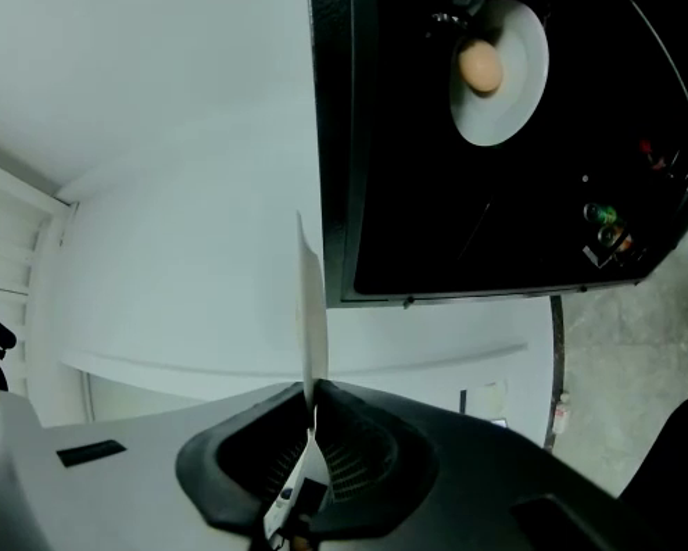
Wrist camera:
Of the surface at 432,379 and the surface at 451,300, which is a longer way from the camera? Answer in JSON.
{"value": "surface at 432,379"}

How far does the surface at 211,104 lie from the point of view of this shot? Answer in inches. Answer in JSON.
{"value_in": 21.8}

Compute the depth of the surface at 495,328 in camera coordinates. Answer in inches. Answer in JSON.
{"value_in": 27.8}

How much is the distance from the surface at 432,379 to the surface at 280,90? Answer in inches. Answer in JSON.
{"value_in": 44.5}

What is the depth value of the surface at 150,292? Answer in inches. Answer in JSON.
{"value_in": 24.6}

Please tell me the depth of the surface at 289,294 as seen from the camera. Answer in inches. Answer in JSON.
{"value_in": 26.4}

Quick one: depth of the surface at 280,90? Answer in inches. Answer in JSON.
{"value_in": 22.8}

Measure the surface at 150,292 to the surface at 211,104, straight line. Answer in inches. Answer in JSON.
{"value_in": 30.1}

